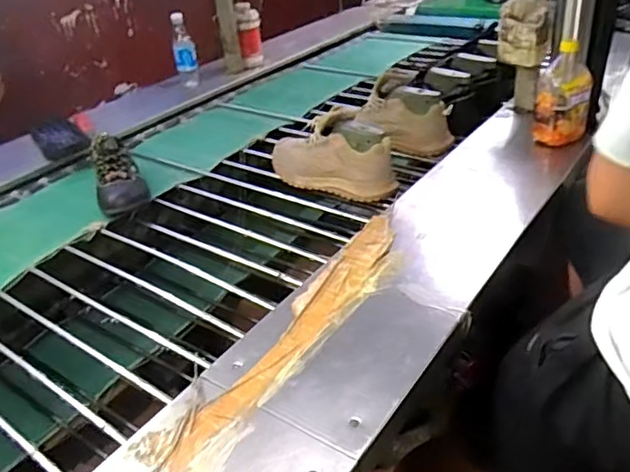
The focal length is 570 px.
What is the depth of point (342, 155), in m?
1.095
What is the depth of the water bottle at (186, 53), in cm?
170.3
